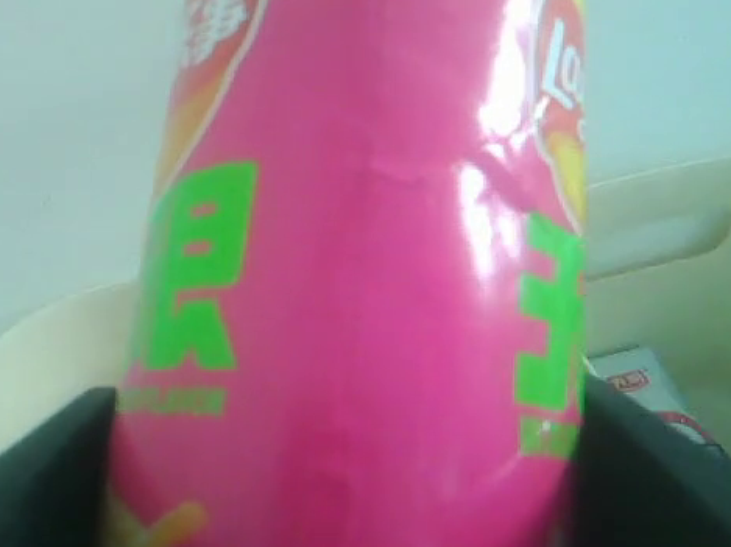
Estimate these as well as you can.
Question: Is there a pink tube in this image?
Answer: yes

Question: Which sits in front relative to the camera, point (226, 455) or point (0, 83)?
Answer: Point (226, 455) is closer.

